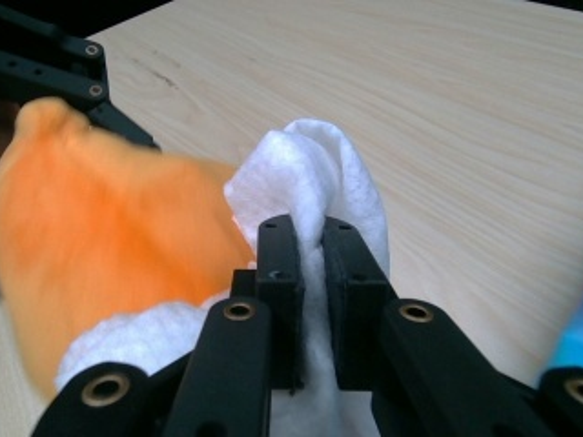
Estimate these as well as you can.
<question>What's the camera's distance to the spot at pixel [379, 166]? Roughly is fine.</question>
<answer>28 centimeters</answer>
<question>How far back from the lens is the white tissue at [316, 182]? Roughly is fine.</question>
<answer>10 centimeters</answer>
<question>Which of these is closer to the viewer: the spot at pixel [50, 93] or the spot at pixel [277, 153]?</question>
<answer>the spot at pixel [277, 153]</answer>
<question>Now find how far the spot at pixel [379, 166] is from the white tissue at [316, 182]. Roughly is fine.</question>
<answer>19 centimeters</answer>
